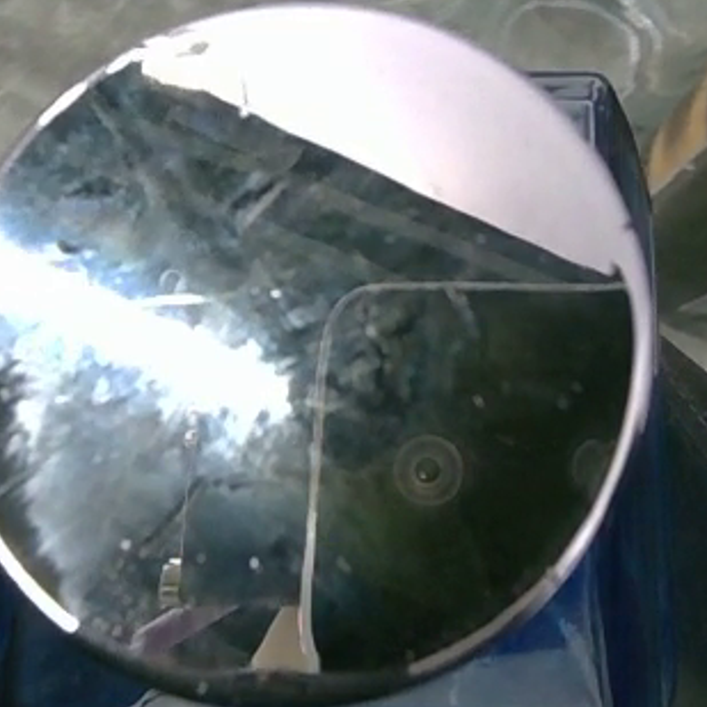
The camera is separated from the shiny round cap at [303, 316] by 0.079 m.
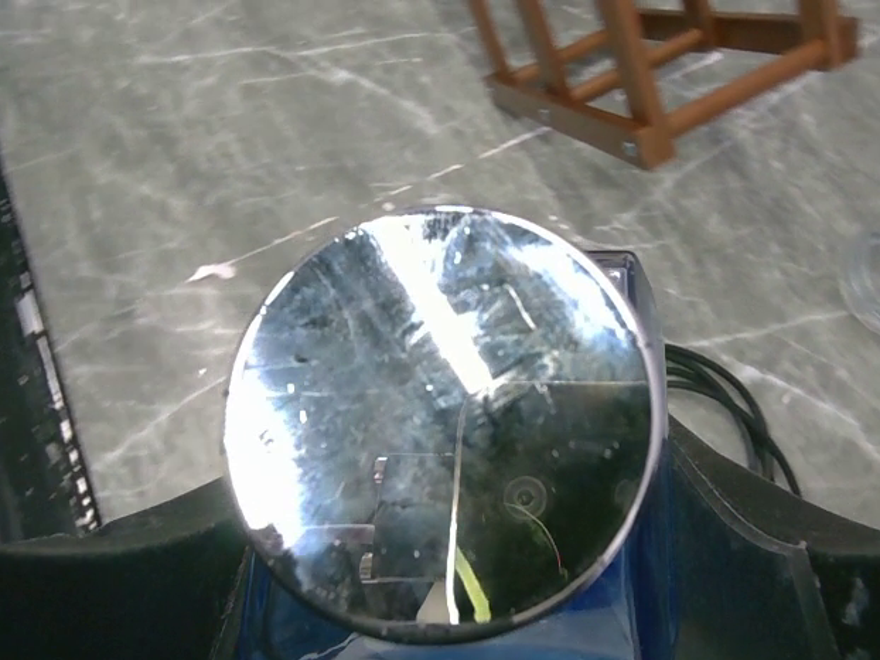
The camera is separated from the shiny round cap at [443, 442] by 0.076 m.
